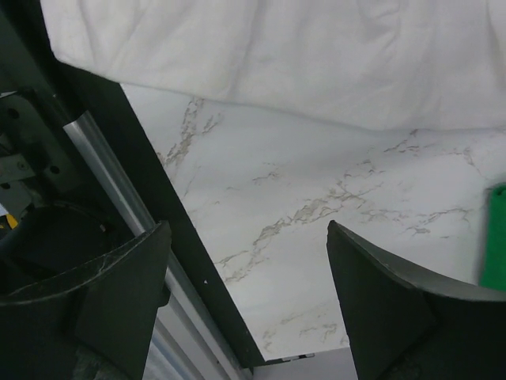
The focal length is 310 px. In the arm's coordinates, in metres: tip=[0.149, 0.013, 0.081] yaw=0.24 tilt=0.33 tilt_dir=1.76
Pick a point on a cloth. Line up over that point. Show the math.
Cloth: at (380, 65)
Where the gripper would land: (246, 165)
Gap right in the picture ≈ 0.079 m
Gap up in the picture ≈ 0.065 m
Picture right, in the arm's axes = (cos(yaw), sin(yaw)) = (cos(0.24), sin(0.24)) = (0.971, 0.238)
Picture up, in the arm's axes = (-sin(yaw), cos(yaw)) = (-0.238, 0.971)
Move = gap right × picture right + gap up × picture up = 0.079 × (0.971, 0.238) + 0.065 × (-0.238, 0.971) = (0.061, 0.082) m
Goal = tip + move = (0.149, 0.013) + (0.061, 0.082) = (0.210, 0.095) m
Distance to move = √(0.061² + 0.082²) = 0.102 m
Already lined up (within 0.02 m)? 0.102 ≥ 0.02, so no
